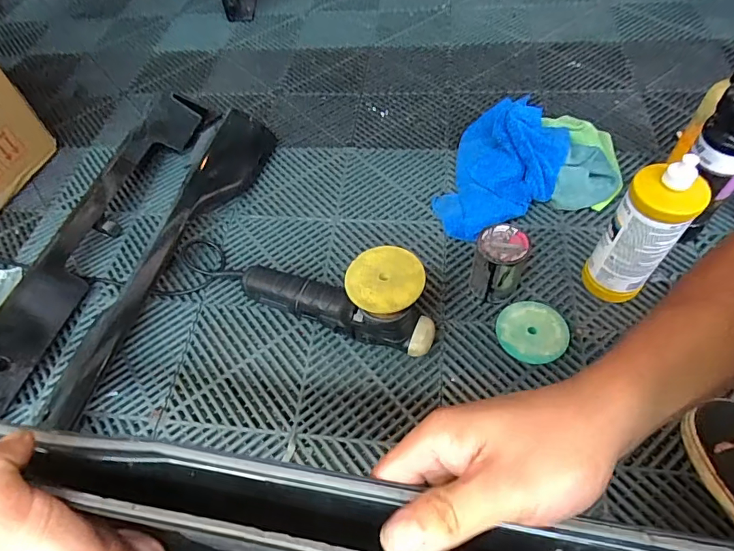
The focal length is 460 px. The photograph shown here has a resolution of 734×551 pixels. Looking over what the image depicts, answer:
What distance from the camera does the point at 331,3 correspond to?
1.314 meters

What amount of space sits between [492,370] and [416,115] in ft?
1.922

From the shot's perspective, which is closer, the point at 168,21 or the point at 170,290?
the point at 170,290

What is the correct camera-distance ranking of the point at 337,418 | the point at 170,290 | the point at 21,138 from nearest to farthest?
1. the point at 337,418
2. the point at 170,290
3. the point at 21,138

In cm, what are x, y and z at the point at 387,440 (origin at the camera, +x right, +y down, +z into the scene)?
(2.8, 22.2, 60.5)

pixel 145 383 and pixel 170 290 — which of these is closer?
pixel 145 383

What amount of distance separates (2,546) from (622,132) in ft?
3.470

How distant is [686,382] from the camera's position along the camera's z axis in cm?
23.1

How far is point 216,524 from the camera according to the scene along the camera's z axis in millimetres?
202

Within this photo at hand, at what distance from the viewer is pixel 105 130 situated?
1.052 m

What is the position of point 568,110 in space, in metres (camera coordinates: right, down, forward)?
(0.413, -0.336, 0.977)

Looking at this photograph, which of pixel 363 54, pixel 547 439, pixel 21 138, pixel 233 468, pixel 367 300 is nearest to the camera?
pixel 547 439

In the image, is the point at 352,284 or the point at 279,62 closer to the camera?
the point at 352,284

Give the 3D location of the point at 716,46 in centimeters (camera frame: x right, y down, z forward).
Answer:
(76.7, -50.0, 106.5)

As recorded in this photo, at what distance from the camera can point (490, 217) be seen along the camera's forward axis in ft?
2.564

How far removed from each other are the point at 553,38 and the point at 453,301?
0.748 m

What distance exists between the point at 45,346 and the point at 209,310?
0.265 m

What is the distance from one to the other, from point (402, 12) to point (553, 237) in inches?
30.25

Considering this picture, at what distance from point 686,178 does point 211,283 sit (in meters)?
0.683

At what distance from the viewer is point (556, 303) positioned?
2.343 ft

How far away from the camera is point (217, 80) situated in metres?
1.110

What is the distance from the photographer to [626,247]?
61.0 centimetres

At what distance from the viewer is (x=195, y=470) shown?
243 millimetres
